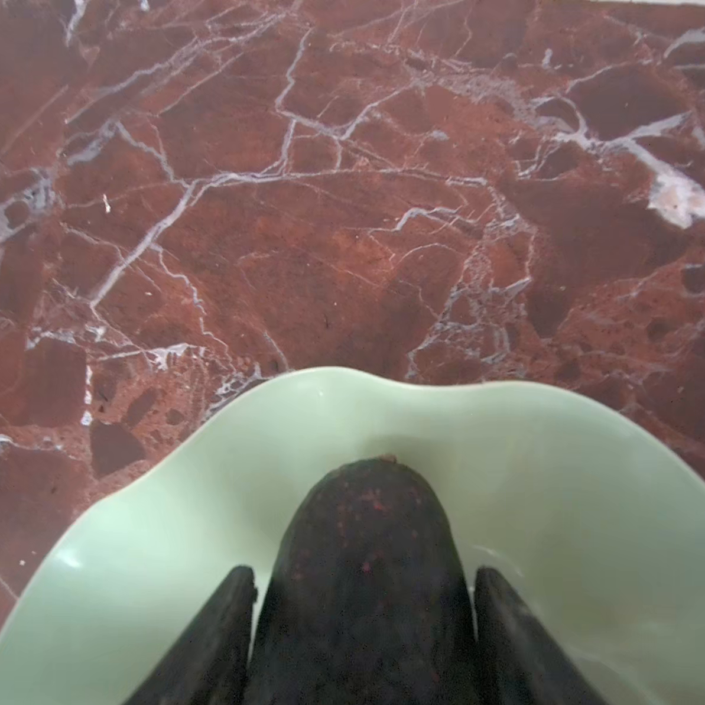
[request] If I want the fingers aimed exactly at the fruit bowl seen at 686,619, how do I shift them without going forward? Measure in inches.
[reply] 3 inches right / 0 inches down
